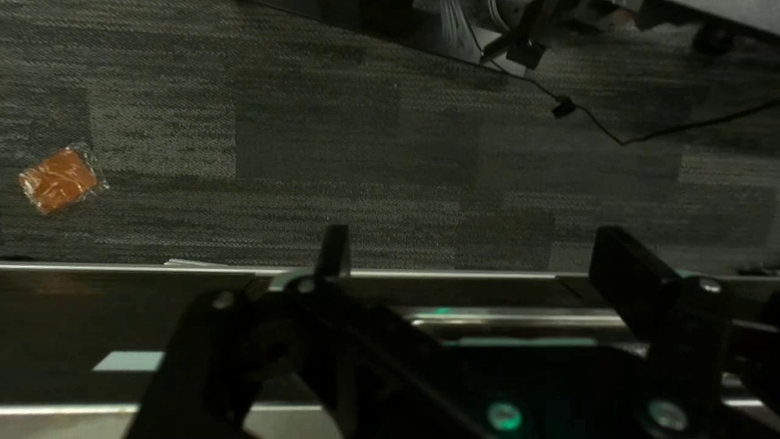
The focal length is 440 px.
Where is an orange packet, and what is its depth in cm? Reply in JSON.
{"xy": [59, 180], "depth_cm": 87.9}
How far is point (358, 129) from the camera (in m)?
0.88
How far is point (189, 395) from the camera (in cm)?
8.1
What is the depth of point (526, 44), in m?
0.80
